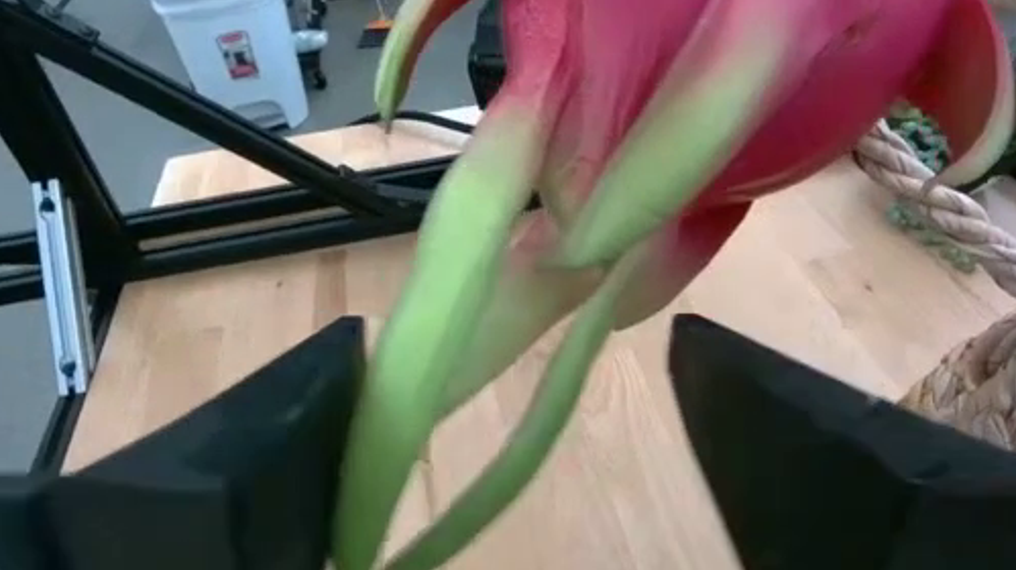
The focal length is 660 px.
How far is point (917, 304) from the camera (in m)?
0.431
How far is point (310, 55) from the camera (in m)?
2.464
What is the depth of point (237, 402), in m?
0.073
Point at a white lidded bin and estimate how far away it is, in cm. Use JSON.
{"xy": [222, 23], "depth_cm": 200.8}
